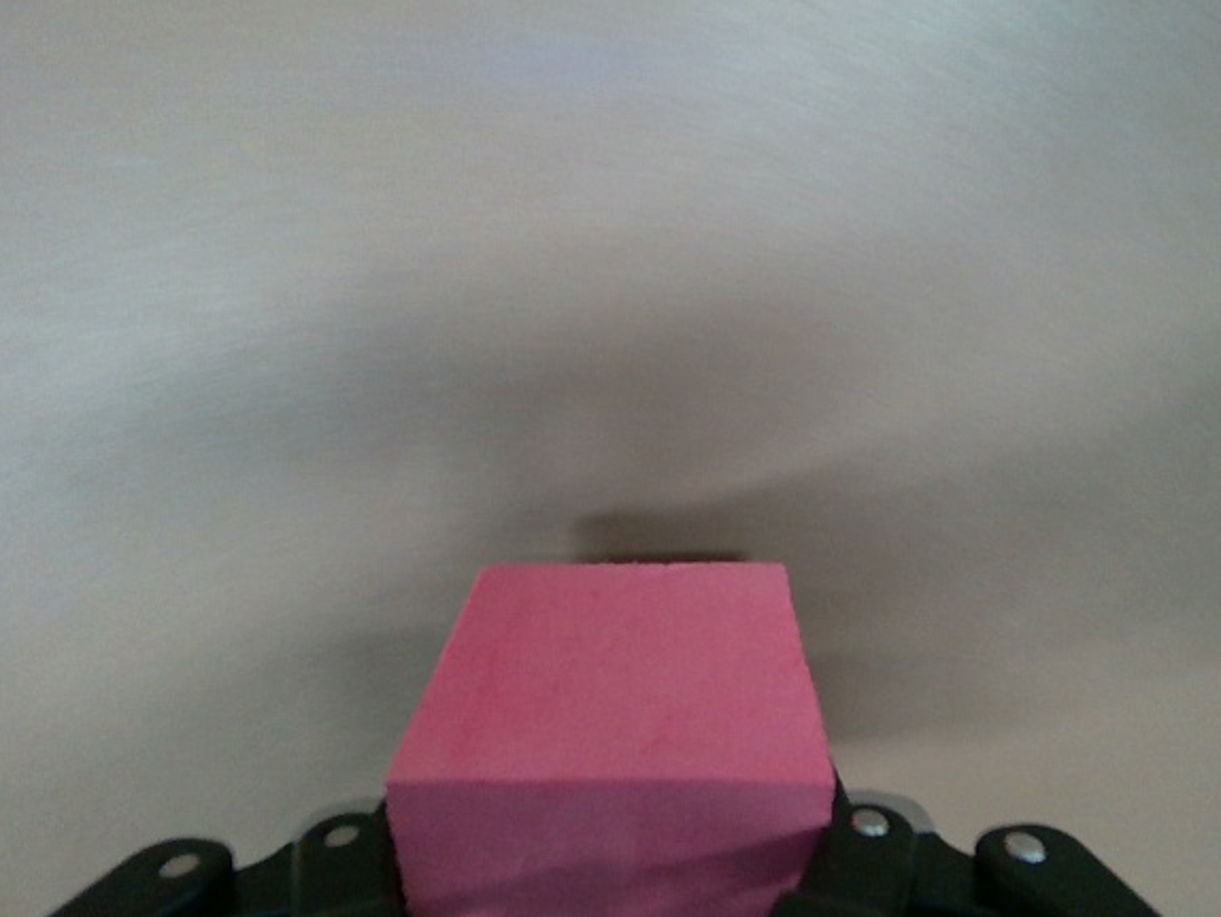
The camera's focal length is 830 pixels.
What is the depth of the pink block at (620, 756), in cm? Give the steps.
True size: about 5.8 cm
Opposite edges: (396, 756), (828, 756)
Size in pixels = 828 - 396 = 432 px
Distance from the camera = focal length * true size / size in pixels = 830 * 5.8 / 432 = 11.1 cm
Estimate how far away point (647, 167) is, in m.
0.156
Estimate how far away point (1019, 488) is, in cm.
17.2
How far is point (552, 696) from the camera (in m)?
0.123
